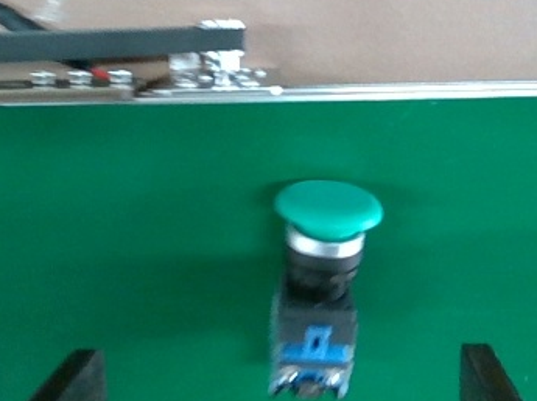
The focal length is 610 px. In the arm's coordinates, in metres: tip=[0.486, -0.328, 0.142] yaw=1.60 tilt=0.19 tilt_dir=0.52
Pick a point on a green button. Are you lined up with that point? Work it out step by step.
Green button: pixel (327, 210)
Spot straight below the gripper: (279, 238)
Error right in the picture ~ 0.017 m
Error up in the picture ~ 0.016 m
Picture right, in the arm's axes = (cos(yaw), sin(yaw)) = (cos(1.60), sin(1.60)) = (-0.029, 1.000)
Picture up, in the arm's axes = (-sin(yaw), cos(yaw)) = (-1.000, -0.029)
Move = error right * picture right + error up * picture up = 0.017 * (-0.029, 1.000) + 0.016 * (-1.000, -0.029) = (-0.016, 0.017) m
Goal = tip + move = (0.486, -0.328) + (-0.016, 0.017) = (0.470, -0.311) m
Length of the move = sqrt((-0.016)**2 + 0.017**2) = 0.023 m
Lined up (within 0.02 m)? 0.023 >= 0.02, so no
